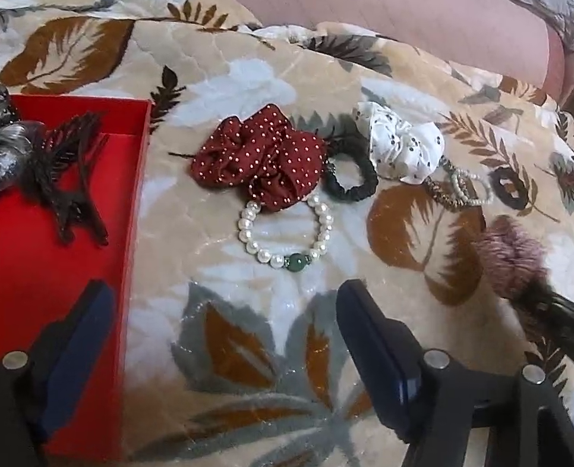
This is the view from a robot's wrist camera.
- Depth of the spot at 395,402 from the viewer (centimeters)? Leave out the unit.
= 7.7
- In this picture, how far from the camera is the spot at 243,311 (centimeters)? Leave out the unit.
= 20.8
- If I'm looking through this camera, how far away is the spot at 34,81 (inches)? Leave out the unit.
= 10.6
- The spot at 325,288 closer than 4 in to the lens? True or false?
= False
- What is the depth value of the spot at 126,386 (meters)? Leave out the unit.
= 0.163
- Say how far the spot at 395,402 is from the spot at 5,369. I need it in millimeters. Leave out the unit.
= 91
